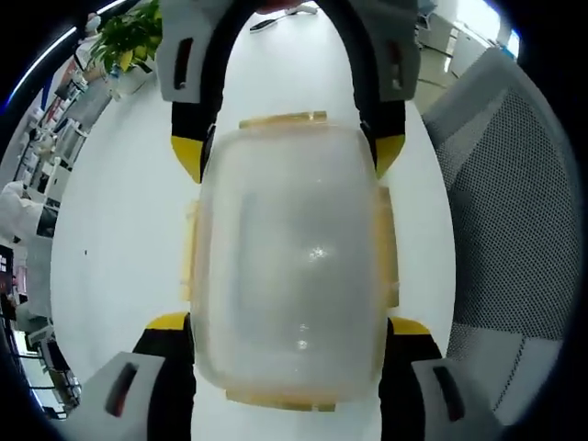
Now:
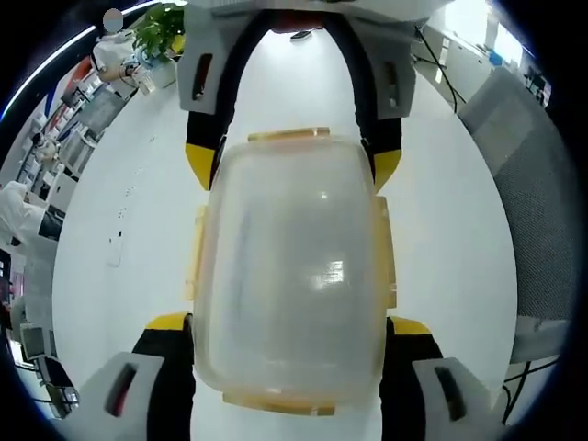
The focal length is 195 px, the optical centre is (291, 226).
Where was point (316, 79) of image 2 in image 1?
[236, 89]
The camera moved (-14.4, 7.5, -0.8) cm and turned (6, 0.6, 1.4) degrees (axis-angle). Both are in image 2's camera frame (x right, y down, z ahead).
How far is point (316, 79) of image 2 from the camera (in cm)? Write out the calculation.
In image 1: (236, 89)
Lens distortion: too large to triangulate
Estimated depth ≈ 28.1 cm
